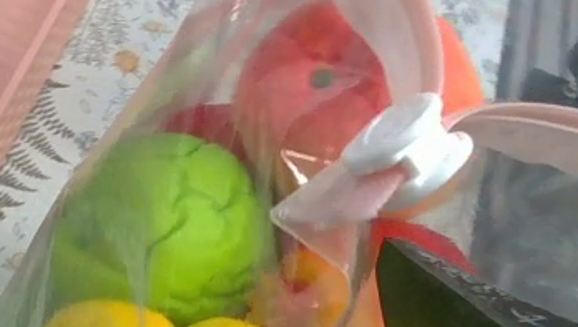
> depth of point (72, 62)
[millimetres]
515 millimetres
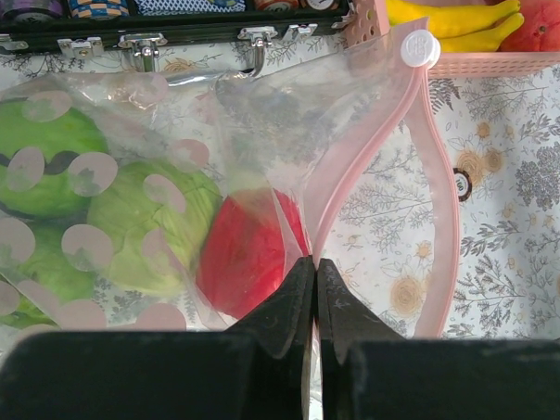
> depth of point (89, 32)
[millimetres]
305 millimetres
